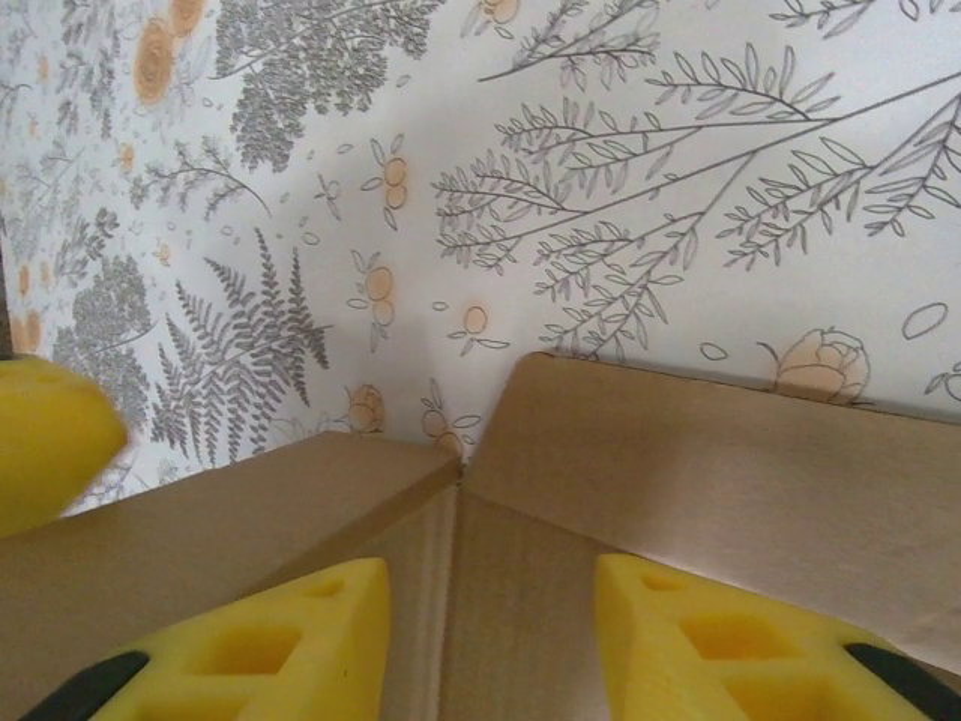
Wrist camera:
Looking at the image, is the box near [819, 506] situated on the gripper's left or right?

right

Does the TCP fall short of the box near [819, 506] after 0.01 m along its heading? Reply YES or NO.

YES

